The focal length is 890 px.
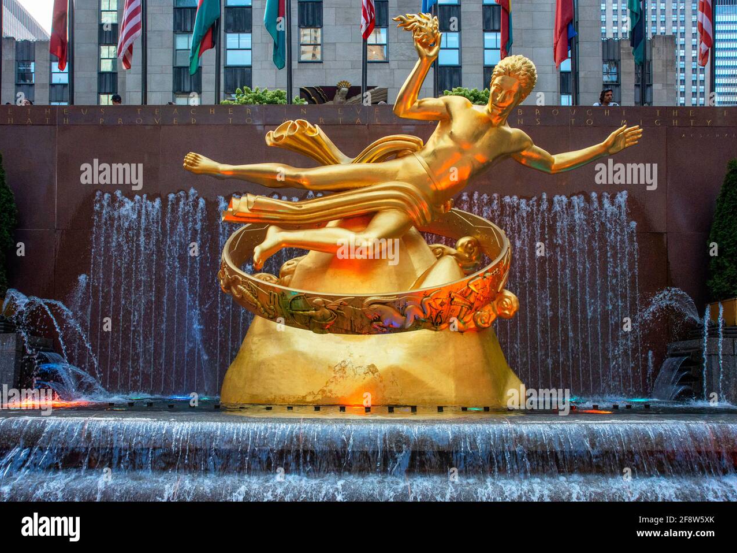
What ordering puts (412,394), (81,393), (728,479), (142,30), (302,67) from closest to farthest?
(728,479) < (412,394) < (81,393) < (142,30) < (302,67)

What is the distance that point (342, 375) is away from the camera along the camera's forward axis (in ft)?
31.0

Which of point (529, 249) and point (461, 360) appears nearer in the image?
point (461, 360)

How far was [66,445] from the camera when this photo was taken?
288 inches

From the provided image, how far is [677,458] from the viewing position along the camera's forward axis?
740 cm

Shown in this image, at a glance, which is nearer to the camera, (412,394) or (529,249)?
(412,394)

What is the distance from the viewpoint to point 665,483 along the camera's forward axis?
724 centimetres

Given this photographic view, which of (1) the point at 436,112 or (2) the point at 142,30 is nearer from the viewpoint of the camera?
(1) the point at 436,112

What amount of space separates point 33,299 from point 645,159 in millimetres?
11006

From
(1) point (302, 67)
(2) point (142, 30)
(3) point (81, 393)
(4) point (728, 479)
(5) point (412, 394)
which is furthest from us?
(1) point (302, 67)

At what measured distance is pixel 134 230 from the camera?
15.5 metres

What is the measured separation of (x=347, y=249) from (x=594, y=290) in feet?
22.8

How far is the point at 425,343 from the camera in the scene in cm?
960

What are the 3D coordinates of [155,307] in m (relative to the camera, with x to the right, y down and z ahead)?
(-3.67, 0.54, 15.33)

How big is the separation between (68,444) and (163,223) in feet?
28.2

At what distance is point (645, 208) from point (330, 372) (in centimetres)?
843

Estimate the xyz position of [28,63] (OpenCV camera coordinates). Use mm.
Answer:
(-18938, -11854, 49394)

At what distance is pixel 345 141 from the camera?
51.7 ft

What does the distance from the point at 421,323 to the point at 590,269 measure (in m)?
6.81

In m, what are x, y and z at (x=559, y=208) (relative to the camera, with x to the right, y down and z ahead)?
(3.36, -1.20, 15.62)

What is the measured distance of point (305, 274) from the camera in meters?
10.3

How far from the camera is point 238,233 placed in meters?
10.8
